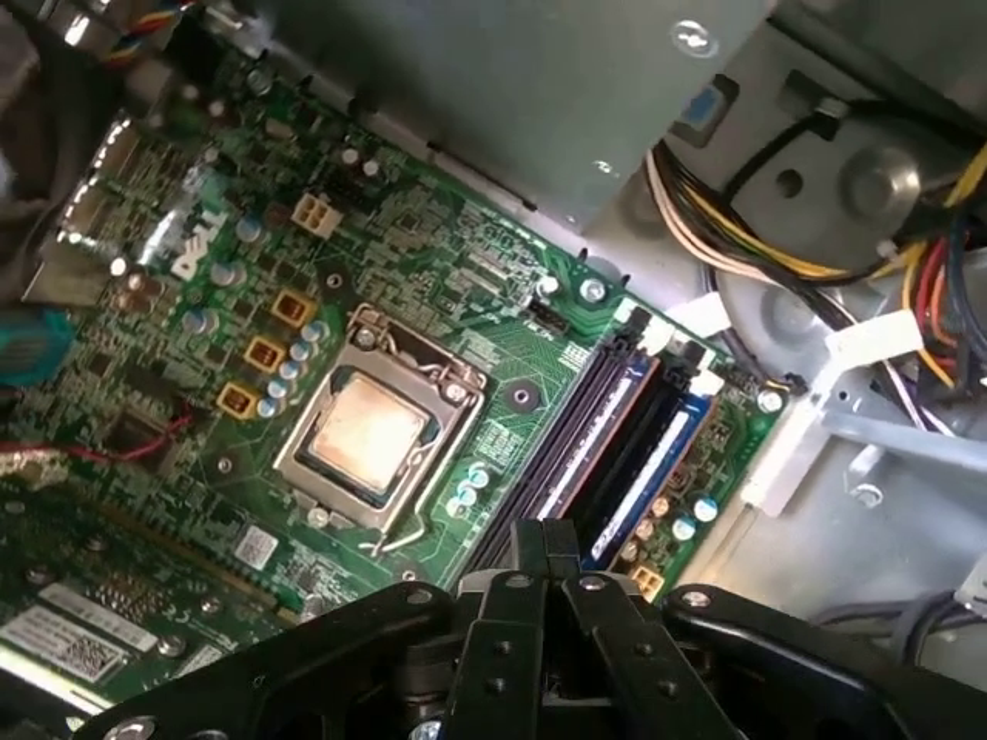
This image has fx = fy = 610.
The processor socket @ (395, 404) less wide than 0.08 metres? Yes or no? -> Yes
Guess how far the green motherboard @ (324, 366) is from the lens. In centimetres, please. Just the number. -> 20.6
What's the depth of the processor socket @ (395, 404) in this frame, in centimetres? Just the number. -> 20.5
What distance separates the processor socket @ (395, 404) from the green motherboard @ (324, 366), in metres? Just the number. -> 0.027
